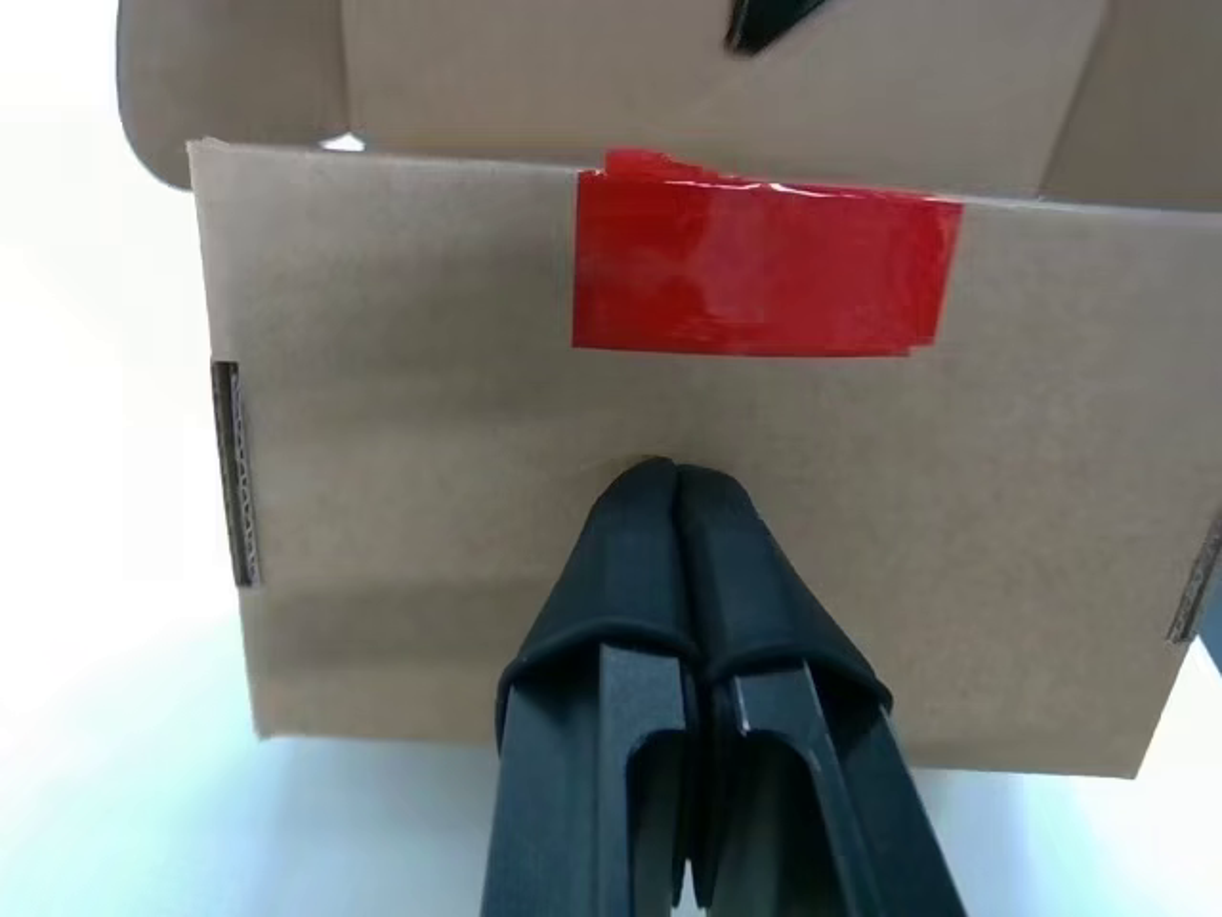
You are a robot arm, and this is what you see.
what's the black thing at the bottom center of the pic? It's the gripper's two fingers, closed together.
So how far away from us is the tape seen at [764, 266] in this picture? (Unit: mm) I'd estimate 93 mm.
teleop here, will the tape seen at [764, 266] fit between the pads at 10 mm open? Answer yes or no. No.
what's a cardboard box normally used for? packing, storing or shipping things
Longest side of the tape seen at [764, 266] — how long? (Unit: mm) My estimate is 47 mm.
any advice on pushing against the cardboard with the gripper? push gently, it can dent or crush
